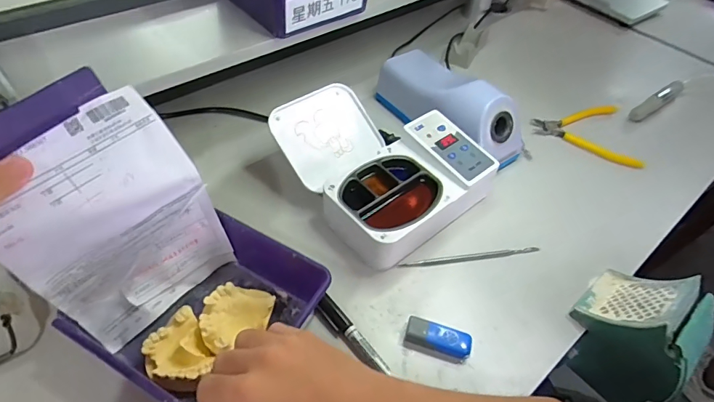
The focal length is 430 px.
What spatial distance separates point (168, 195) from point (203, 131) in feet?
0.857

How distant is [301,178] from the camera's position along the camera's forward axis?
0.491 meters

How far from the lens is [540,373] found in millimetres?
407

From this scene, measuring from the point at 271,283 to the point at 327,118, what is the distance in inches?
8.42

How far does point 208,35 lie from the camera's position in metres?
0.542

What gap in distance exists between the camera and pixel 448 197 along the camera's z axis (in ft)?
1.555

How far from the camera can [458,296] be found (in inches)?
17.68

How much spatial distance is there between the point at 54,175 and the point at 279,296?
0.222 metres

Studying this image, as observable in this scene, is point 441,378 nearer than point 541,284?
Yes

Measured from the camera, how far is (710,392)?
1.314m

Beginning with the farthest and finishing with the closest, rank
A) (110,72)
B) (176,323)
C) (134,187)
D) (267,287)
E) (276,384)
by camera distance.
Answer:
1. (110,72)
2. (267,287)
3. (176,323)
4. (134,187)
5. (276,384)

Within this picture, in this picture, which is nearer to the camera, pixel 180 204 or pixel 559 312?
pixel 180 204

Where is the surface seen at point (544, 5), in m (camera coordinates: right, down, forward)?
(0.441, -0.460, 1.018)

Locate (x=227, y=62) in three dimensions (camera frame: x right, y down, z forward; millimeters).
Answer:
(-152, -163, 505)

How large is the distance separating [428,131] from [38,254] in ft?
1.320

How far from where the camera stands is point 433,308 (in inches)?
17.44

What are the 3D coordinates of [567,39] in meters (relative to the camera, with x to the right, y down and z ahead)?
(0.520, -0.398, 1.069)

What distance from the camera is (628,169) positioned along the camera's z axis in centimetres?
62.1

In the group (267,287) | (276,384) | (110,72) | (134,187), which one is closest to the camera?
(276,384)

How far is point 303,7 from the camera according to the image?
0.483 metres

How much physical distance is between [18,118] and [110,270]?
0.462ft

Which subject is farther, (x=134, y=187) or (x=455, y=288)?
(x=455, y=288)

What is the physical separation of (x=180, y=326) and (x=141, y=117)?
0.605 feet
